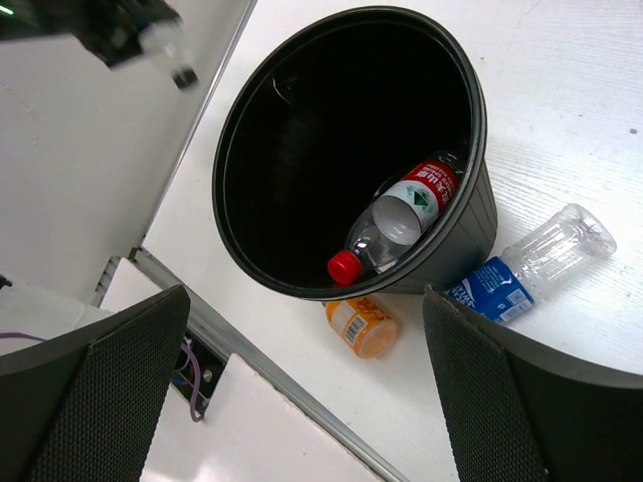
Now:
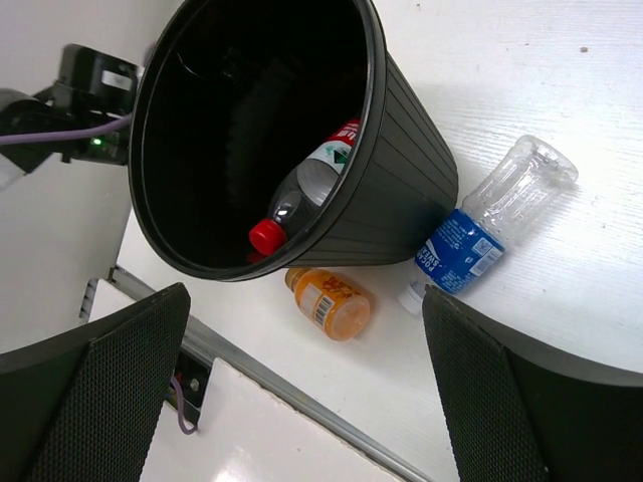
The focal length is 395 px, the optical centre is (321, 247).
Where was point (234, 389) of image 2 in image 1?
[247, 386]
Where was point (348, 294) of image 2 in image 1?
[380, 317]
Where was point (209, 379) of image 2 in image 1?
[223, 372]
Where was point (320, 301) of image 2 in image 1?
[354, 320]
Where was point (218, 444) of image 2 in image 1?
[222, 436]
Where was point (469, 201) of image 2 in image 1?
[510, 252]
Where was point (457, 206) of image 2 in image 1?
[495, 253]
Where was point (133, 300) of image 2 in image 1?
[153, 284]
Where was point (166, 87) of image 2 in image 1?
[256, 107]
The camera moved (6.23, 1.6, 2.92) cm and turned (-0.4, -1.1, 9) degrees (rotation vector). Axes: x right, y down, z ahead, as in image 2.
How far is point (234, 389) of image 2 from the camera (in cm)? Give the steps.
Match in image 1: (247, 386)
Lens distortion: small
Corrected for the turn = (247, 386) rotated by (0.4, 1.1, -9) degrees = (277, 392)
Disparity in x = 277 - 234 = 43 px
Pixels from centre = 277 - 321 = -44 px
Depth = (focal length × move right - pixels from centre × move ahead) / disparity = (395 × 6.23 - (-44) × 2.92) / 43 = (2460.85 - (-128.48)) / 43 = 2589.33 / 43 = 60.2 cm
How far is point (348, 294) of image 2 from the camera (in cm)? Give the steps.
Match in image 1: (380, 317)
Lens distortion: small
Corrected for the turn = (380, 317) rotated by (0.4, 1.1, -9) degrees = (398, 304)
Disparity in x = 398 - 348 = 50 px
Pixels from centre = 398 - 321 = 77 px
Depth = (focal length × move right - pixels from centre × move ahead) / disparity = (395 × 6.23 - 77 × 2.92) / 50 = (2460.85 - 224.84) / 50 = 2236.01 / 50 = 44.7 cm
